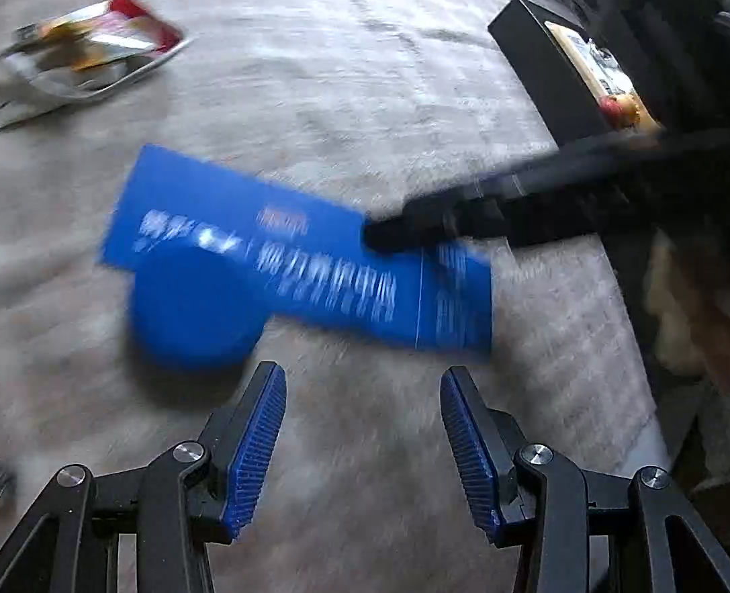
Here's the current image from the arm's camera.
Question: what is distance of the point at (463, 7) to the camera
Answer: 0.33 meters

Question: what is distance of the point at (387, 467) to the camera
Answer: 0.18 meters

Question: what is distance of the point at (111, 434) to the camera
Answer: 0.13 meters

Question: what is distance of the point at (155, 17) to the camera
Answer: 0.17 meters

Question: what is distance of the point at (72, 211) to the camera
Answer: 0.14 meters

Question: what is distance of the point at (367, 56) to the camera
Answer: 0.24 meters

